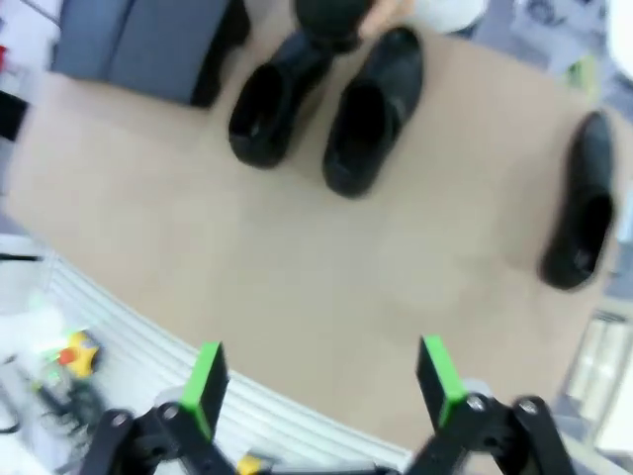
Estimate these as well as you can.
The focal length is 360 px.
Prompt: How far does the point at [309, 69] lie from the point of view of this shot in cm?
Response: approximately 44.0 cm

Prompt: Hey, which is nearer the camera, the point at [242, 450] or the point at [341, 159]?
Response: the point at [341, 159]

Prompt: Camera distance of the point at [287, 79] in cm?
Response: approximately 40.4 cm

